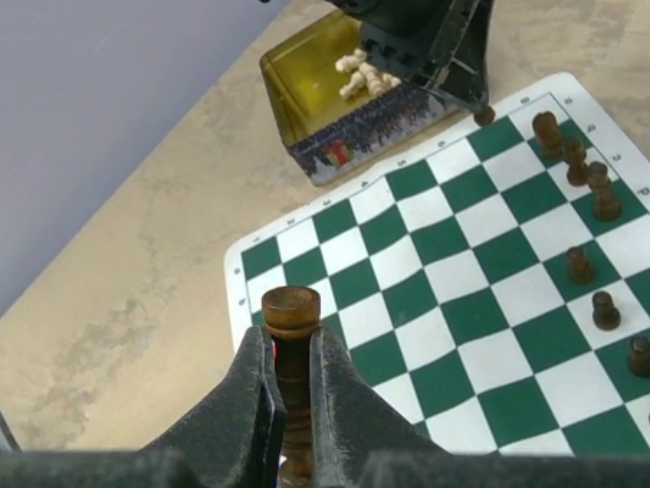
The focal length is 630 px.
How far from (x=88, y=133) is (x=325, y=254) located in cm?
38.0

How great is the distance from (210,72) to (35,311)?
1.211ft

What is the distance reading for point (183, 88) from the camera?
0.797 m

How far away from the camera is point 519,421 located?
368mm

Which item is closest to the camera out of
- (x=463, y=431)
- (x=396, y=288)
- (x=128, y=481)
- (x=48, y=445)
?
(x=128, y=481)

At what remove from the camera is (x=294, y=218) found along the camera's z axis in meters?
0.571

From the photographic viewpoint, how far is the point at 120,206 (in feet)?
2.381

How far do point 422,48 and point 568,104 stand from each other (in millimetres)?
173

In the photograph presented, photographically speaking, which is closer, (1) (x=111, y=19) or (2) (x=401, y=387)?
(2) (x=401, y=387)

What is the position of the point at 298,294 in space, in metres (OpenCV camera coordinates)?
(-0.006, 0.012, 0.143)

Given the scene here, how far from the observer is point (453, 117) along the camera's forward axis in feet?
1.815

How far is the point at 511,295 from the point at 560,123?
157 millimetres

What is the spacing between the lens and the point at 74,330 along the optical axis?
2.064 feet

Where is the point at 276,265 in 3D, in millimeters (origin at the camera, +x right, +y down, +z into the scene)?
(-43, 19, 544)

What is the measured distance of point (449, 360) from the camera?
1.353 ft

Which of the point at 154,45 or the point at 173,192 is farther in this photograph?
the point at 154,45

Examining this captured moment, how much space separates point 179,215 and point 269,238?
0.140 meters

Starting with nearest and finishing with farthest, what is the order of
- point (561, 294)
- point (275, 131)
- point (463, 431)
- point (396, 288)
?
point (463, 431) → point (561, 294) → point (396, 288) → point (275, 131)

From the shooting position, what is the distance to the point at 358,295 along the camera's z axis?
48.2 cm

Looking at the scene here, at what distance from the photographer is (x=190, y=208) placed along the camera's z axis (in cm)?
65.7

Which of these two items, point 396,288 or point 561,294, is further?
point 396,288

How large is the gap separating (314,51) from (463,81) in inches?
10.95

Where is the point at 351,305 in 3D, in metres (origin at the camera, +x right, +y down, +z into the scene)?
(0.020, 0.048, 0.480)
